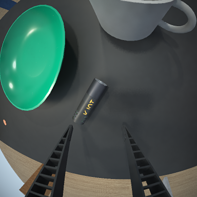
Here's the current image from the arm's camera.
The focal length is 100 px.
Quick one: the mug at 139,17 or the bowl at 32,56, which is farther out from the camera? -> bowl
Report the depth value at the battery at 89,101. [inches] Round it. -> 5
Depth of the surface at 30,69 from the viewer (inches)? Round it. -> 6
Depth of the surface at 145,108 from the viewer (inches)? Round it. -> 5
